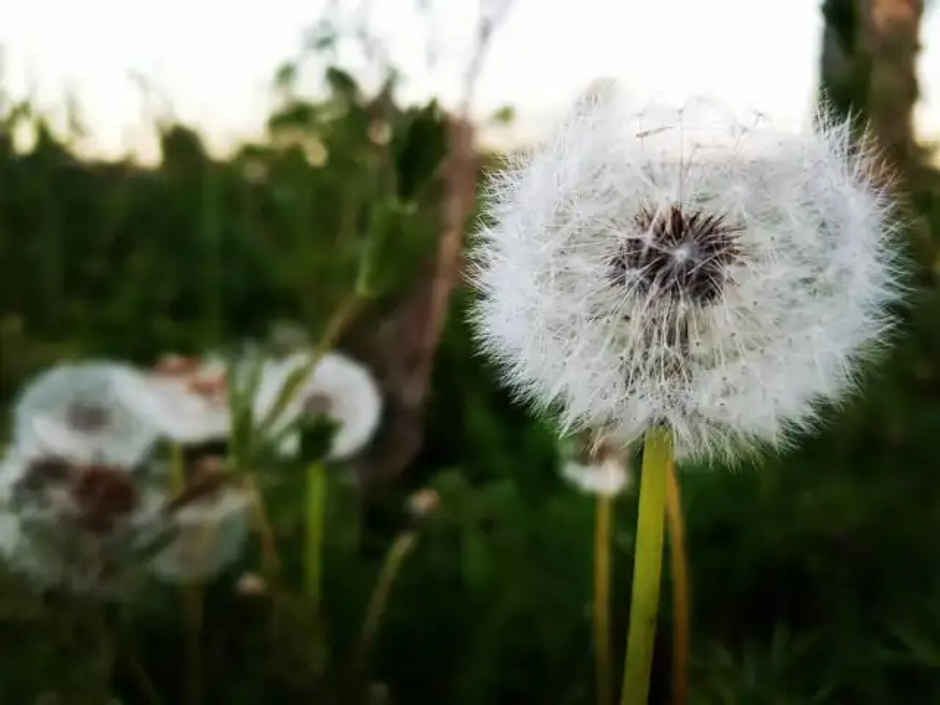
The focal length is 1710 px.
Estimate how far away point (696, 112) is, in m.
0.198
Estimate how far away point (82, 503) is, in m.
0.260
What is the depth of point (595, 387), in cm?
19.0
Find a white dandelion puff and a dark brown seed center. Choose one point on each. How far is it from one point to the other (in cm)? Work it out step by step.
White dandelion puff: pixel (685, 272), depth ≈ 18.8 cm
Dark brown seed center: pixel (677, 256), depth ≈ 18.7 cm
Gap across the image ≈ 0.2 cm
Depth gap = 18.8 - 18.7 = 0.1 cm
Distance = sqrt(gap across the image^2 + depth gap^2) = sqrt(0.2^2 + 0.1^2) = 0.2 cm
